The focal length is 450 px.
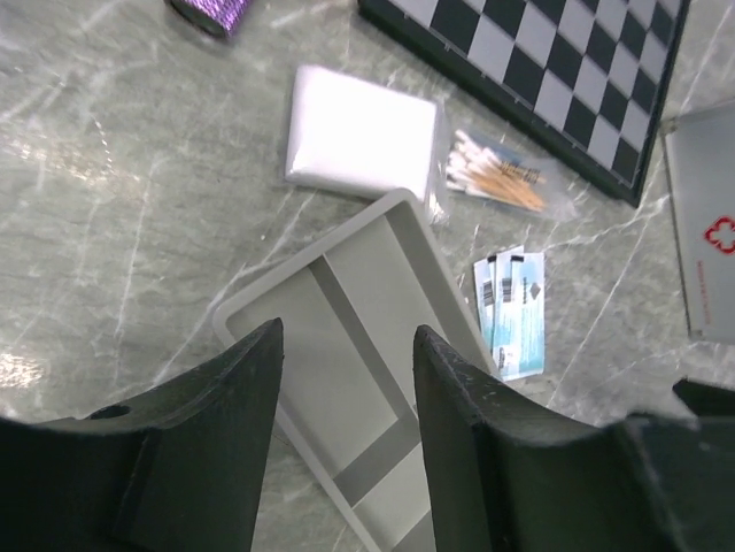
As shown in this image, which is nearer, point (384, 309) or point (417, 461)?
point (384, 309)

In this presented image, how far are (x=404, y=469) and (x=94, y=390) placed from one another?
0.213 metres

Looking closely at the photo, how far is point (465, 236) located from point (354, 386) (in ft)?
0.464

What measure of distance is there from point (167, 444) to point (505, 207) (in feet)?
1.124

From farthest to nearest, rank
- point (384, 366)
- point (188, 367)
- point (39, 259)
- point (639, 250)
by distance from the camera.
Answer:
point (639, 250) → point (384, 366) → point (188, 367) → point (39, 259)

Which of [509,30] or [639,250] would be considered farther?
[639,250]

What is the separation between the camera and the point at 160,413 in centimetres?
7.5

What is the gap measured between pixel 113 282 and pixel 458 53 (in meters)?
0.262

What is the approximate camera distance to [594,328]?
0.427 metres

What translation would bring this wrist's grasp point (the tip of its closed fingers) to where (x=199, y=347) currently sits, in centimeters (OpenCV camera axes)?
(-8.9, 2.2, 10.6)

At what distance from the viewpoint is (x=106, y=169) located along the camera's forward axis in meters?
0.229

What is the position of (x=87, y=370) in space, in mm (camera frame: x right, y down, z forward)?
(-143, 47, 229)

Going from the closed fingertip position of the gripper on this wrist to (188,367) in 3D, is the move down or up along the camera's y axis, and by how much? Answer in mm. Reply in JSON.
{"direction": "down", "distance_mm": 32}

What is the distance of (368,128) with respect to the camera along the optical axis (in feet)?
0.908

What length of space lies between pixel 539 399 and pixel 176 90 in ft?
1.195

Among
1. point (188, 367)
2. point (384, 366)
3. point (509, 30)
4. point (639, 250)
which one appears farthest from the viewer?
point (639, 250)

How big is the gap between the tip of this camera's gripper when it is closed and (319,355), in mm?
147

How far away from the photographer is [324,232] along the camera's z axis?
11.37 inches

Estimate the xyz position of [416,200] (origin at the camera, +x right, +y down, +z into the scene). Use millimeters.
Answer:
(32, -49, 282)

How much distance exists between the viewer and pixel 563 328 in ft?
1.332

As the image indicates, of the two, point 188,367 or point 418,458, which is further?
point 418,458

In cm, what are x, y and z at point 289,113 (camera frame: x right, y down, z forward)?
(-4.6, -10.1, 27.4)

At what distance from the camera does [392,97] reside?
28.3cm

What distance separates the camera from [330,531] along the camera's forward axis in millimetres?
301

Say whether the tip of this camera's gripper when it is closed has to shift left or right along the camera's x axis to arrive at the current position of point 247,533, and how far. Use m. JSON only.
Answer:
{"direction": "left", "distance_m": 0.022}

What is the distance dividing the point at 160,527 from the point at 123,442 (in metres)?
0.023

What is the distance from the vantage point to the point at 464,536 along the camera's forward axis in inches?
2.97
